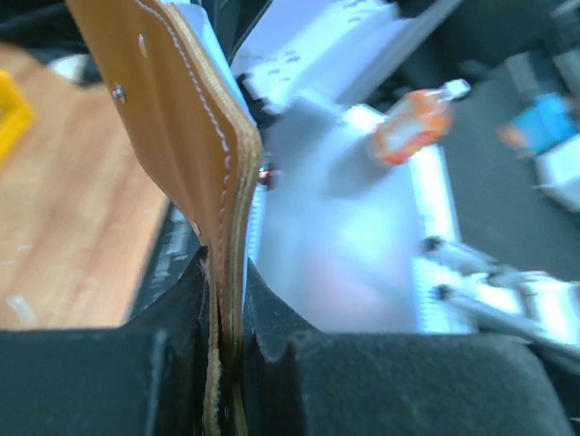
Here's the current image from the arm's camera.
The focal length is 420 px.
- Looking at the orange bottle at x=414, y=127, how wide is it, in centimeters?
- approximately 10.6 centimeters
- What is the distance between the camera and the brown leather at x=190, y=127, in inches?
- approximately 4.0 inches
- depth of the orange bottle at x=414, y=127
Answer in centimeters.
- approximately 81.0 centimeters
